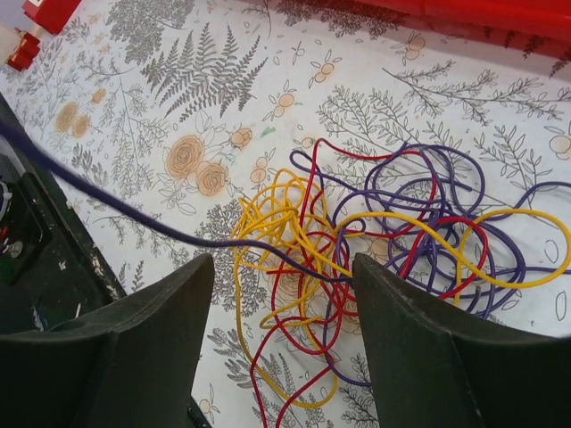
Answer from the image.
- camera to the point at (224, 142) longer than camera to the point at (486, 214)?
- yes
- Measure the straight-line distance from the point at (548, 35) to the point at (308, 388). Reply in plain English.
- It's about 21.6 centimeters.
- Give the 3D distance separating the point at (269, 123) and the point at (60, 326). Reply in plain English.
- approx 21.1 centimeters
- If I'm looking through this camera, how far away is the point at (548, 35)? Reply in plain English.
- About 16.5 centimeters from the camera.
- Say how far the point at (224, 142) is from the point at (162, 170). Reply in plain English.
- About 6.5 centimeters, straight-line.
- What is the depth value of the point at (60, 326)? Reply in plain English.
- About 7.5 centimeters from the camera.
